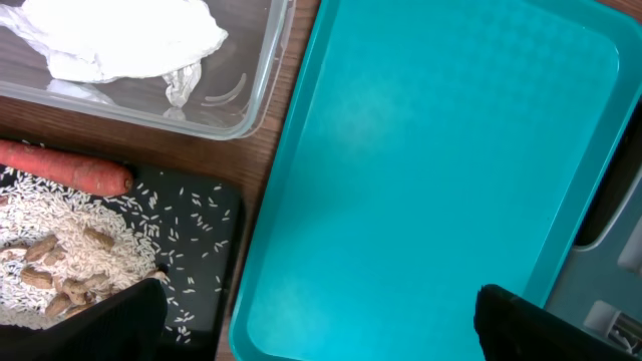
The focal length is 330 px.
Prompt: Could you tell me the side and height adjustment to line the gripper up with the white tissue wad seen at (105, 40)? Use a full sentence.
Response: The alignment correction needed for the white tissue wad seen at (105, 40) in the gripper's frame is 14.6 centimetres left and 6.2 centimetres up.

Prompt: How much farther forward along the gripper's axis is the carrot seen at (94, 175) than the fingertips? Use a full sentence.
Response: The approach-axis offset between the TCP and the carrot is 15.0 centimetres.

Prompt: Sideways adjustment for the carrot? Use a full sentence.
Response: The off-center distance of the carrot from the gripper centerline is 17.2 centimetres left.

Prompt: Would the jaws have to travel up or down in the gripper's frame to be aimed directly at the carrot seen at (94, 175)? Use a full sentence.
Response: For pointing at the carrot seen at (94, 175), the required vertical shift in gripper coordinates is down.

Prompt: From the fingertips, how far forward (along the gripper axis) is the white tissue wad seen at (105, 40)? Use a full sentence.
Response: Along the gripper's pointing direction, the white tissue wad seen at (105, 40) lies ahead of the fingertips by 16.7 centimetres.

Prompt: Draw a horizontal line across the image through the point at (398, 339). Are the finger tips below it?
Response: No.

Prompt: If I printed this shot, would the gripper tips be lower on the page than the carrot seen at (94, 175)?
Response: Yes.

